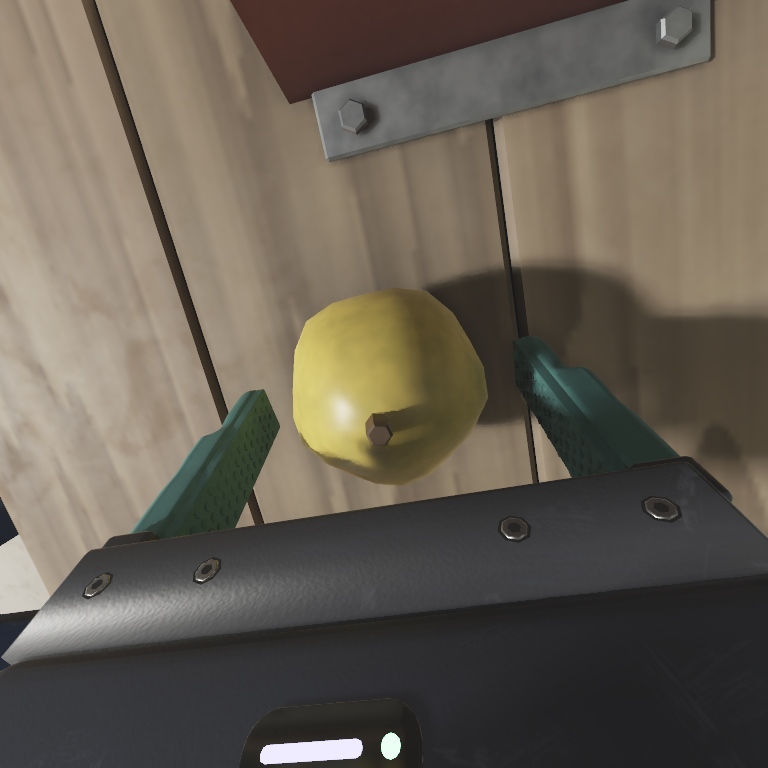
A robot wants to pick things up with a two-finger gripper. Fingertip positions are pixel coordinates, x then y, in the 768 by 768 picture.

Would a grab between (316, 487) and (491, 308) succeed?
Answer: Yes

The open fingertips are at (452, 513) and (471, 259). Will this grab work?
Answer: No

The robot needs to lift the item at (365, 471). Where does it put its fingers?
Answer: [[381, 496], [395, 264]]

